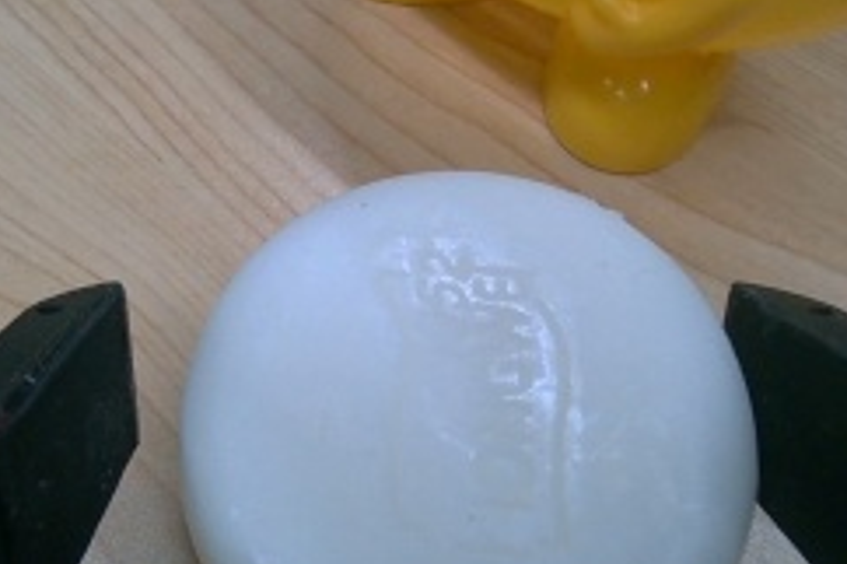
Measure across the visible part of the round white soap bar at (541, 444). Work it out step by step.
Physical size ≈ 6.1 cm
Edge pixels: (183, 444), (750, 444)
Size in the image = 750 − 183 = 567 px
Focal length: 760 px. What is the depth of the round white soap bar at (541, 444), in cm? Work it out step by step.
Distance = focal length × physical size / size in the image = 760 × 6.1 / 567 = 8.2 cm
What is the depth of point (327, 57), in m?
0.15
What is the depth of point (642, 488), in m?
0.07
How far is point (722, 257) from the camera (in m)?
0.13
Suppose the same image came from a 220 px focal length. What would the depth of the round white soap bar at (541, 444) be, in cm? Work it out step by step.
Distance = focal length × physical size / size in the image = 220 × 6.1 / 567 = 2.4 cm
